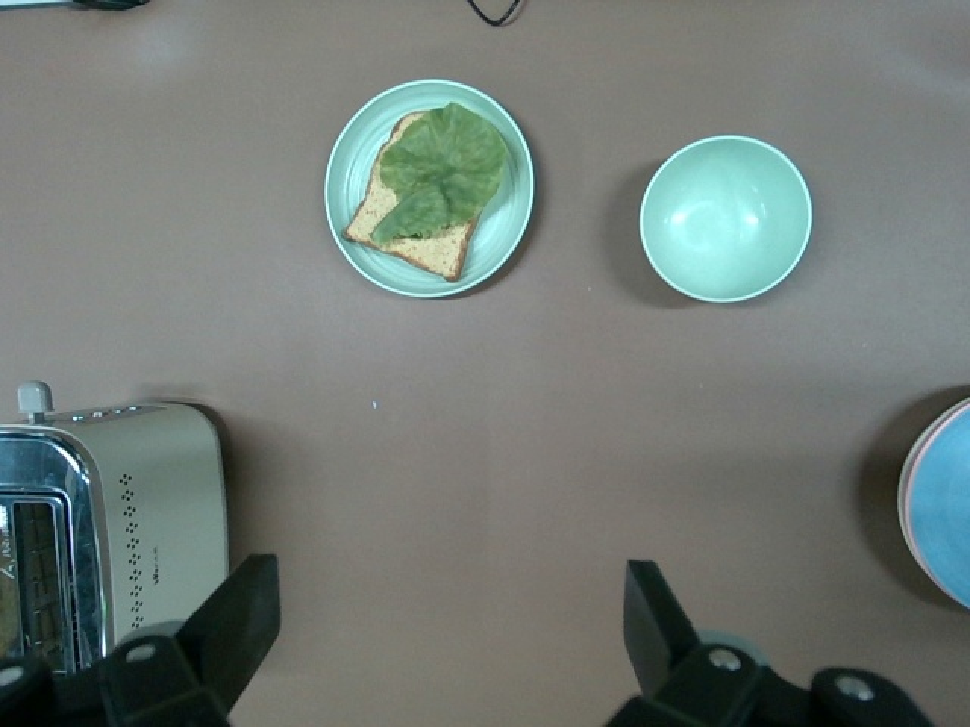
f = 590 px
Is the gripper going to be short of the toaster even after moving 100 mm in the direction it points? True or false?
True
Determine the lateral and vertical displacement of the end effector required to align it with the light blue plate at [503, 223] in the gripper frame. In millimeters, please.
23 mm to the right and 164 mm up, then it's aligned.
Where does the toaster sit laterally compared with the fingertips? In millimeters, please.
Close to 287 mm to the left.
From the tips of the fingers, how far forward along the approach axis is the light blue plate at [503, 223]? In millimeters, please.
The light blue plate at [503, 223]: 397 mm.
